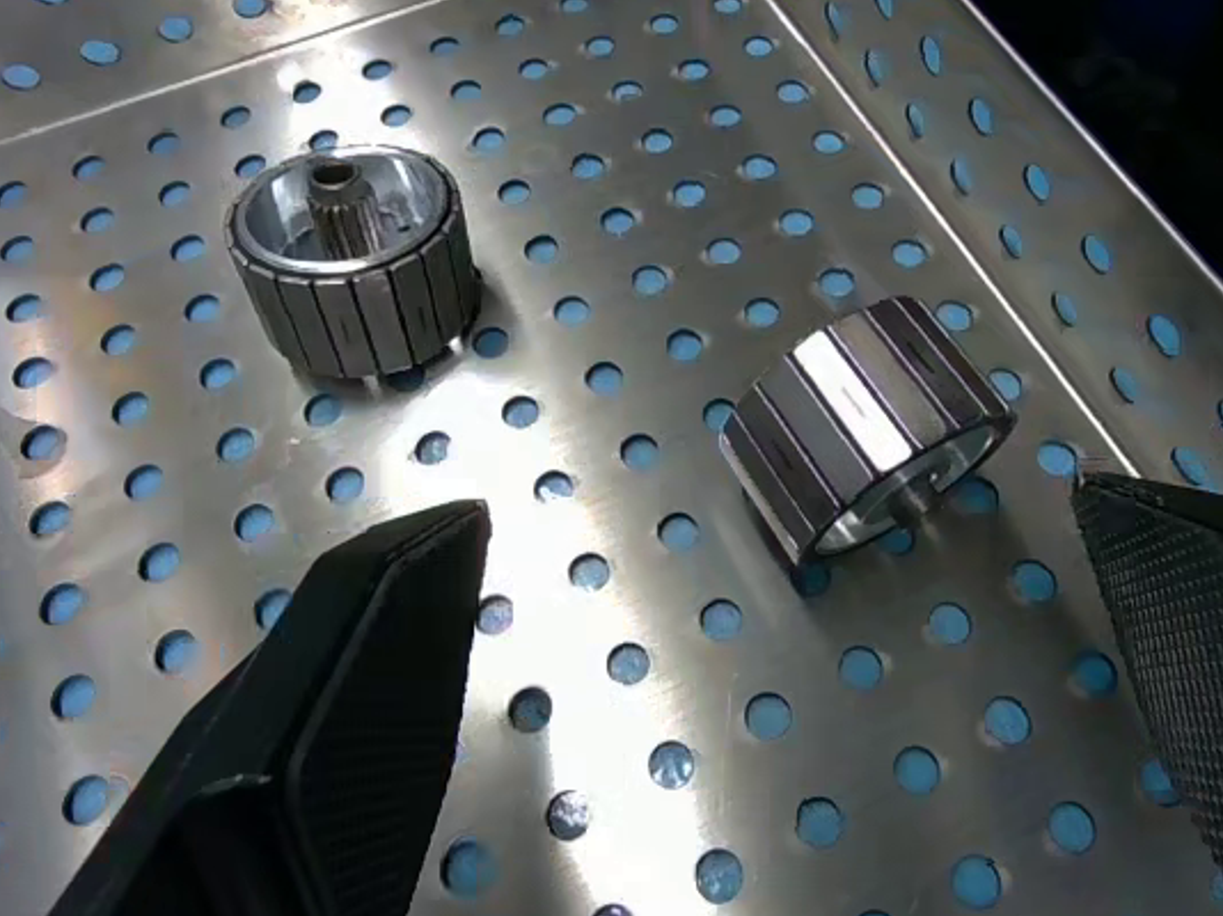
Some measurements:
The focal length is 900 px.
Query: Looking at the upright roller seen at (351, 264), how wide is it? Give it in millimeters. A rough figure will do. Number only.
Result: 35
